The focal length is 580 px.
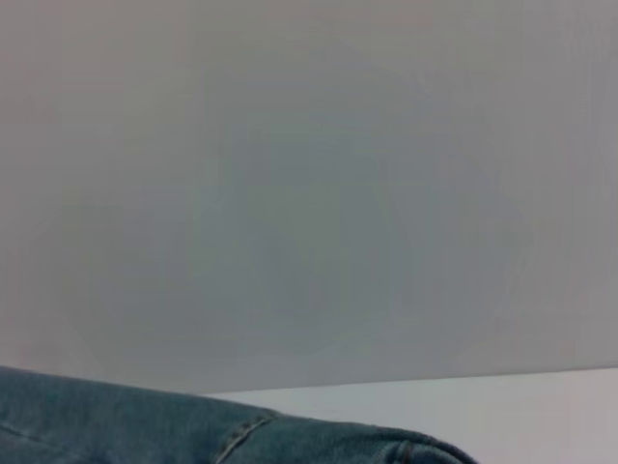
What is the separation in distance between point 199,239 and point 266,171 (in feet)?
0.278

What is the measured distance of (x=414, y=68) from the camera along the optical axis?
1.129 feet

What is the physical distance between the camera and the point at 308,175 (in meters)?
0.392

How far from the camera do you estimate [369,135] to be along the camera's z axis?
0.369 metres

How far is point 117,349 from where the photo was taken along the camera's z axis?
55.2 centimetres

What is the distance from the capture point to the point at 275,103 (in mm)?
373

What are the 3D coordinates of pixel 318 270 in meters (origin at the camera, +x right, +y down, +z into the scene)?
(0.002, 0.027, 0.435)

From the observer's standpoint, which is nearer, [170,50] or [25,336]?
[170,50]

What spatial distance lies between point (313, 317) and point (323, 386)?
7.1 cm

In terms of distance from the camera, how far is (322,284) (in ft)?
1.451

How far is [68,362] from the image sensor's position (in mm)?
586

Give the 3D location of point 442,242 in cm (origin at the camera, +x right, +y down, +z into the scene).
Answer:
(8.6, 0.6, 39.6)

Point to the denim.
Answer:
(192,429)

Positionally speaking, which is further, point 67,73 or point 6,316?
point 6,316

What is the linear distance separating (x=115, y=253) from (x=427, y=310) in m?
0.252

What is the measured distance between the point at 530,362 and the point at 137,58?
343 mm

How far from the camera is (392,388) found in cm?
45.9
